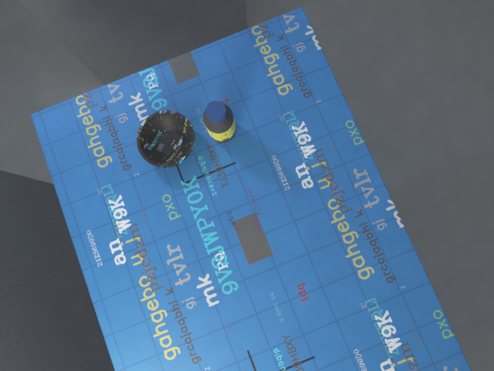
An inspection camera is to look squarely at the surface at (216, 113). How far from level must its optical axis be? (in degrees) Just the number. 90
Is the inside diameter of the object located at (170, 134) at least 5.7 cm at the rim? yes
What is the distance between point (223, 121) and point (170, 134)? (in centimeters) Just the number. 12.7
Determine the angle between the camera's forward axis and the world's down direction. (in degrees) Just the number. 8
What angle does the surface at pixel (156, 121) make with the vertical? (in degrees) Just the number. 38
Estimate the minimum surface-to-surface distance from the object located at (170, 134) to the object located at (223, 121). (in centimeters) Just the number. 2.1
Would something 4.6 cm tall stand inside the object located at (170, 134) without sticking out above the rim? no
